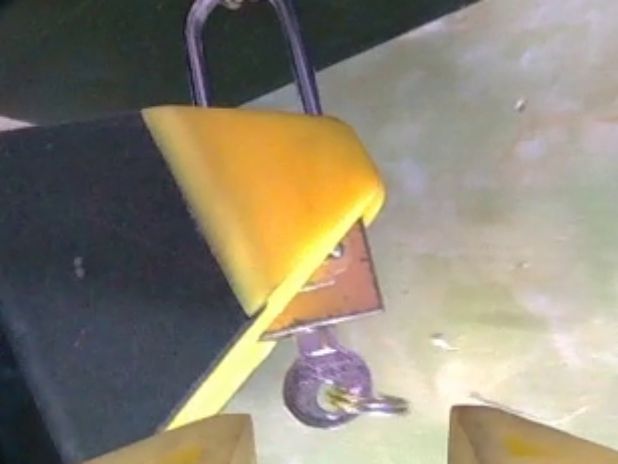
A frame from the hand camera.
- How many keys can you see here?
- There is one key.
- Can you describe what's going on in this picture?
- A padlock with a metal shackle and a key in its underside is seen close up, partly hidden behind a dark object with a yellow edge. Behind it is a pale, mottled surface with a dark area at the top. The tips of two yellowish gripper fingers show along the bottom edge.
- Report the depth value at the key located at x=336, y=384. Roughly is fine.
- 15 cm
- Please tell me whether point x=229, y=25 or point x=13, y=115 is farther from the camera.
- point x=13, y=115
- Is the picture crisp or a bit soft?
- A bit soft and grainy
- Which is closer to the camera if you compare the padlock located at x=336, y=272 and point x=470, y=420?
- point x=470, y=420
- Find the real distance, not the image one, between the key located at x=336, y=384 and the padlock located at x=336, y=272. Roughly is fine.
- 2 cm
